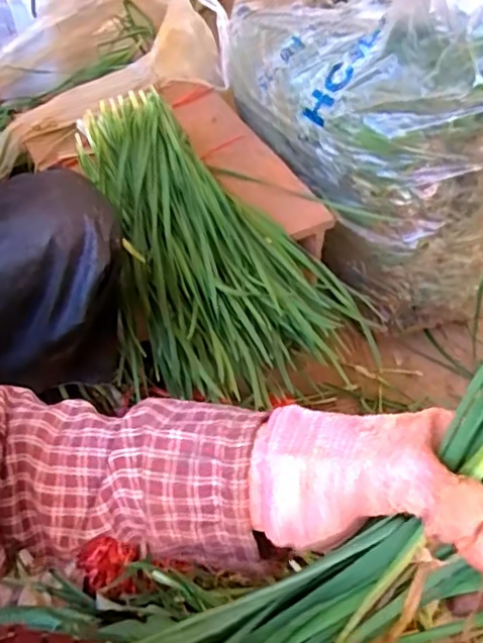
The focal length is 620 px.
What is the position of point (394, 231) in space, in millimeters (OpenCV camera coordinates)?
(211, -124, 865)

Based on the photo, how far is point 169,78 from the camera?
1028mm

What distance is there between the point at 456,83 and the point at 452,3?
0.284ft

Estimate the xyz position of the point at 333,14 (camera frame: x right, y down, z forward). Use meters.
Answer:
(0.140, -0.466, 0.951)

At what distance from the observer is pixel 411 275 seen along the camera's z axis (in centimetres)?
89.9

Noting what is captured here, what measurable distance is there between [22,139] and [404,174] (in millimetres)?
577

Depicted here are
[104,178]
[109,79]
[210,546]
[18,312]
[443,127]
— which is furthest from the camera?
[109,79]

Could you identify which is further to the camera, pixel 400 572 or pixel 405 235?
pixel 405 235

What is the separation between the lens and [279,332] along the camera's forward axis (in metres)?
0.69

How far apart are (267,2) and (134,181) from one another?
1.545 ft

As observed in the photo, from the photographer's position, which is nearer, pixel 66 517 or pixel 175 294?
pixel 66 517

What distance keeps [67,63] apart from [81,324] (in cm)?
89.3

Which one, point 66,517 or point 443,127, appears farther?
point 443,127

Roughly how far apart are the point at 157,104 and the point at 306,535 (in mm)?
707

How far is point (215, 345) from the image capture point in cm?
68.7

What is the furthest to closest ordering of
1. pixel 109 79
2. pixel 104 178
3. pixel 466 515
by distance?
1. pixel 109 79
2. pixel 104 178
3. pixel 466 515

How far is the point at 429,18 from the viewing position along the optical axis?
73.2cm

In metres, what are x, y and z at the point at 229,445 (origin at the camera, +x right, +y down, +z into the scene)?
(-0.006, 0.061, 0.301)

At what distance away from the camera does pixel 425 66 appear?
0.77m

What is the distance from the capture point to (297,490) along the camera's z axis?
274 millimetres

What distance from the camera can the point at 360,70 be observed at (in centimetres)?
81.9

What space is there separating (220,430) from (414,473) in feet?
0.32

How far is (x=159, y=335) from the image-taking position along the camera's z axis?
0.70m
